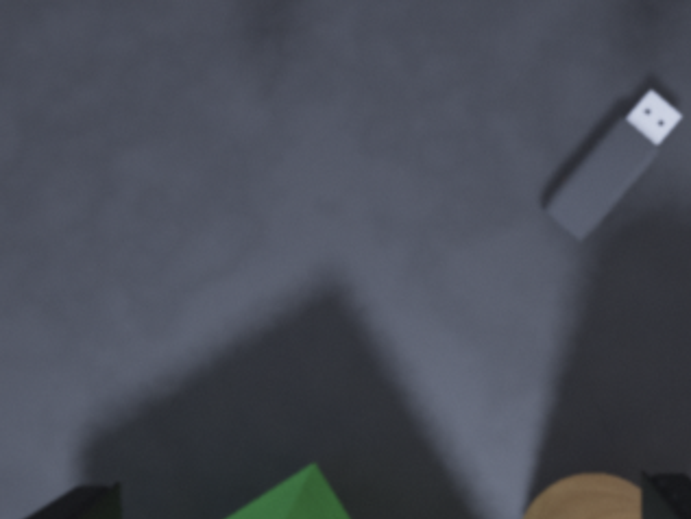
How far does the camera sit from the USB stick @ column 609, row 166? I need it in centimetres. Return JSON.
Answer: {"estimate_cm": 20.1}
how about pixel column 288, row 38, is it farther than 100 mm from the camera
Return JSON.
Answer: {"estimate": true}
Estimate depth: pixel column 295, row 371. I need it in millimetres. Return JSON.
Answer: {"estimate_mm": 222}
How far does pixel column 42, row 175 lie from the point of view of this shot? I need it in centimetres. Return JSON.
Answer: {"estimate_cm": 23.0}
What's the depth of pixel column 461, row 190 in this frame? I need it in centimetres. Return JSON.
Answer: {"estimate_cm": 21.5}
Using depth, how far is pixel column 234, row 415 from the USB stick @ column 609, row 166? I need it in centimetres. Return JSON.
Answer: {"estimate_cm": 13.6}
